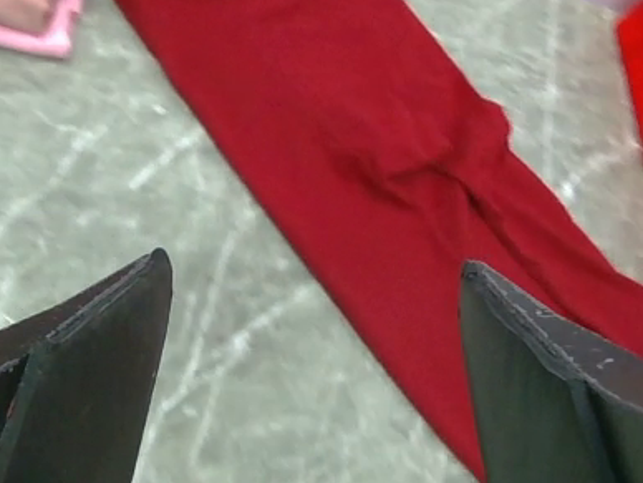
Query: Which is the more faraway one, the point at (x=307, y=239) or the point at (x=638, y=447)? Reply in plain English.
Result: Comparing the point at (x=638, y=447) and the point at (x=307, y=239), the more distant object is the point at (x=307, y=239).
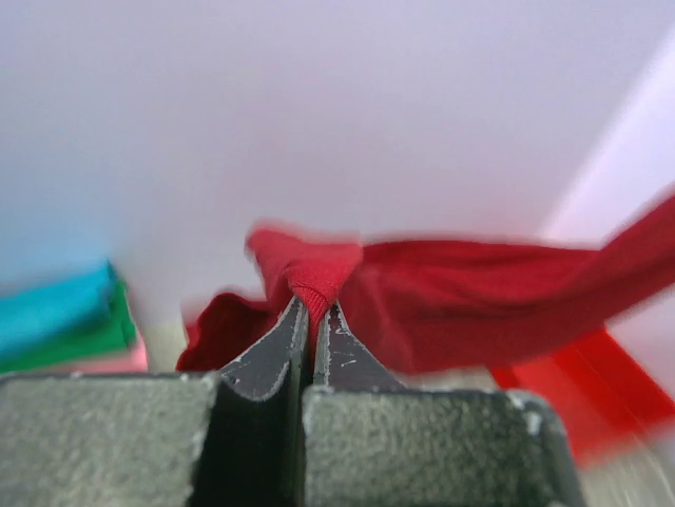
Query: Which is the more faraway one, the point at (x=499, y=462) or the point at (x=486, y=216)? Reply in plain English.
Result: Comparing the point at (x=486, y=216) and the point at (x=499, y=462), the more distant object is the point at (x=486, y=216).
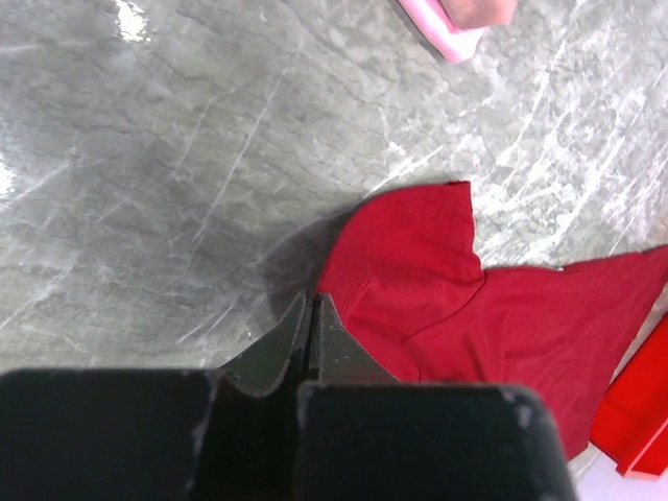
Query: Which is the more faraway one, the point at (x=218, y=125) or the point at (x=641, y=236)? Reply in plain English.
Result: Comparing the point at (x=641, y=236) and the point at (x=218, y=125), the more distant object is the point at (x=641, y=236).
